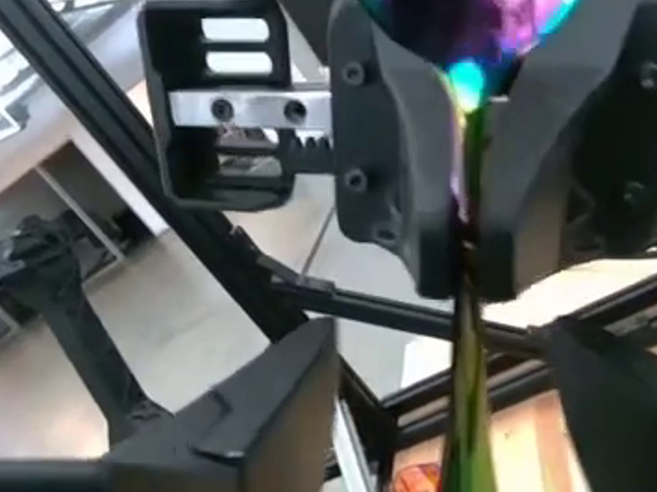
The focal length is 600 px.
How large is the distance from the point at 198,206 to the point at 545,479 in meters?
0.432

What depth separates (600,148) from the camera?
0.127m

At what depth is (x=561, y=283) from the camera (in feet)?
2.202

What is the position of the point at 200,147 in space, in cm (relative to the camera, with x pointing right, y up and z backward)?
(-3.6, 2.8, -17.5)

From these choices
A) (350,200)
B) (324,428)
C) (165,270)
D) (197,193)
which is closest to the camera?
(324,428)

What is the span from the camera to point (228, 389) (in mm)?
77

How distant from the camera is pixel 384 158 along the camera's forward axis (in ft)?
0.479

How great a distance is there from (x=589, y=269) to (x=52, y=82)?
56.7 centimetres

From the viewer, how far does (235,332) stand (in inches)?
148.42

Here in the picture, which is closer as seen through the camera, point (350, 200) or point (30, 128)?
point (350, 200)

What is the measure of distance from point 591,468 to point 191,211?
1.602ft

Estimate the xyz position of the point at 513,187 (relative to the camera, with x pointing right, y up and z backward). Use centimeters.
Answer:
(2.7, 0.9, -8.6)

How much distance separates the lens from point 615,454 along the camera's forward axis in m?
0.079

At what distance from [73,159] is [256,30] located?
5.177m

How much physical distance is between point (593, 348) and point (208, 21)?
0.442 feet

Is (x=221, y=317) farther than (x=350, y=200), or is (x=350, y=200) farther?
(x=221, y=317)

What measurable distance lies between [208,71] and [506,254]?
0.118 metres

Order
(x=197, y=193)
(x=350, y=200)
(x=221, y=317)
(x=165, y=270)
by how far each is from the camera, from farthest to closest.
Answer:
(x=165, y=270) → (x=221, y=317) → (x=197, y=193) → (x=350, y=200)

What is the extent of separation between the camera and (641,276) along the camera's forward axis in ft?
1.922

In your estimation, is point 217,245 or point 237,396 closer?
point 237,396

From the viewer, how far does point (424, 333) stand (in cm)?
55.6

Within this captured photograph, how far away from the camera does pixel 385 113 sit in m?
0.142

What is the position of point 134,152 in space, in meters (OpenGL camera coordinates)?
(-0.164, 0.080, -0.525)
